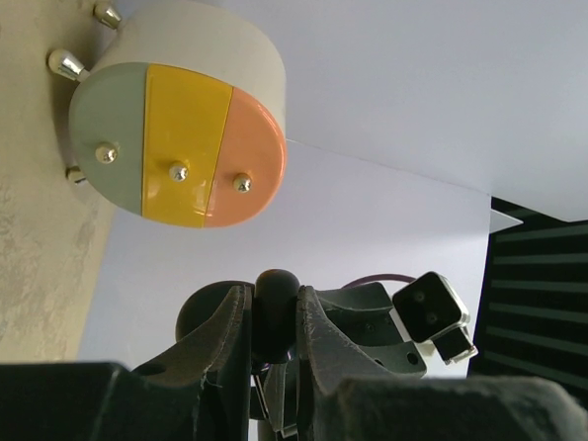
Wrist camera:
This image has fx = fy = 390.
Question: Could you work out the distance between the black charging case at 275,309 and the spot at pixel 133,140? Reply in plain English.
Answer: The Euclidean distance from the black charging case at 275,309 to the spot at pixel 133,140 measures 34.4 cm.

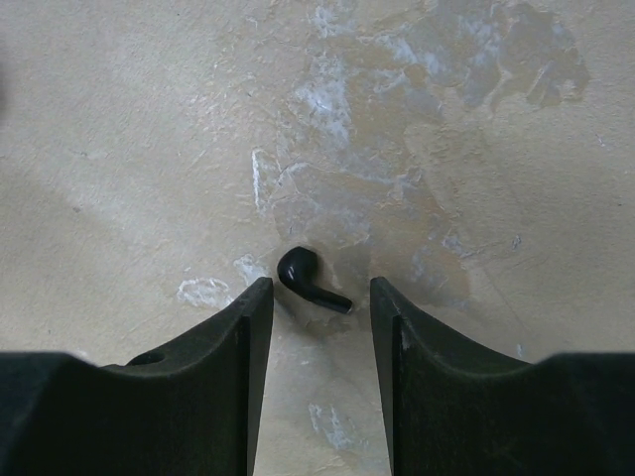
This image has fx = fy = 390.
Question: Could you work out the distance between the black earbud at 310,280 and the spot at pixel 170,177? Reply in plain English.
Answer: The Euclidean distance from the black earbud at 310,280 to the spot at pixel 170,177 measures 6.7 cm.

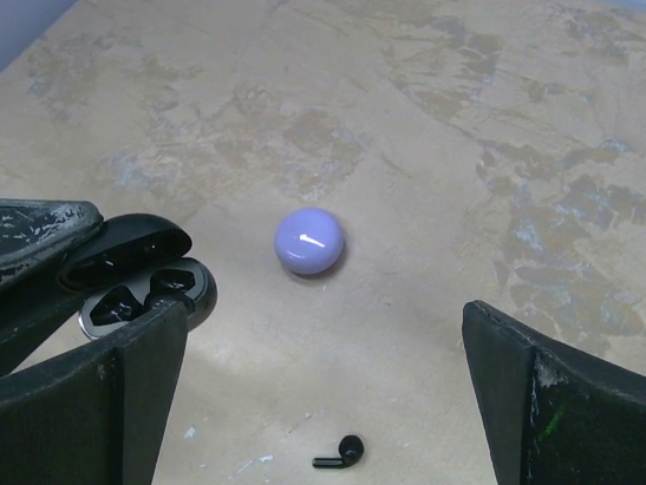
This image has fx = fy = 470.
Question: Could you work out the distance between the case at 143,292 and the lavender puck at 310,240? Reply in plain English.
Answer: The Euclidean distance from the case at 143,292 to the lavender puck at 310,240 measures 16.7 cm.

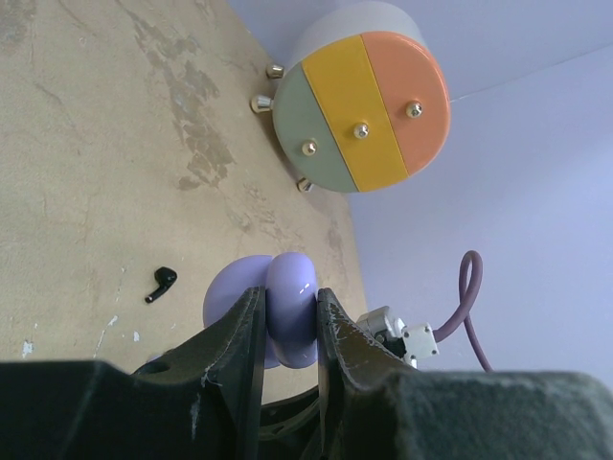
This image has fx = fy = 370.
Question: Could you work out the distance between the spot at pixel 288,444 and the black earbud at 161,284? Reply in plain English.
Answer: The Euclidean distance from the spot at pixel 288,444 to the black earbud at 161,284 measures 15.0 cm.

